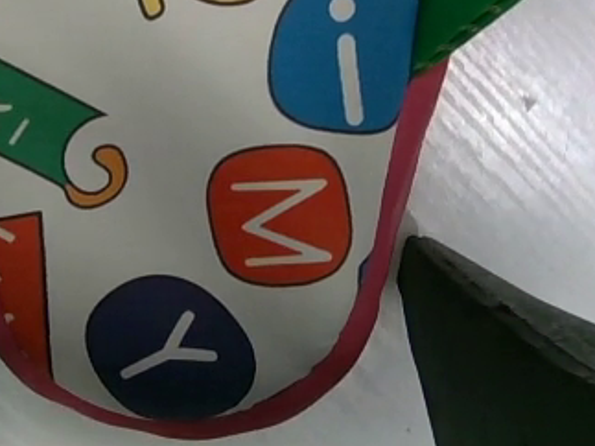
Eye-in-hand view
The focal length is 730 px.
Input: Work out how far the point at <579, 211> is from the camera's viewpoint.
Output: 5.9 inches.
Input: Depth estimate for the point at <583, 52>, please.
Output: 5.4 inches.
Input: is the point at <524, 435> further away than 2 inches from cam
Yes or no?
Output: Yes.
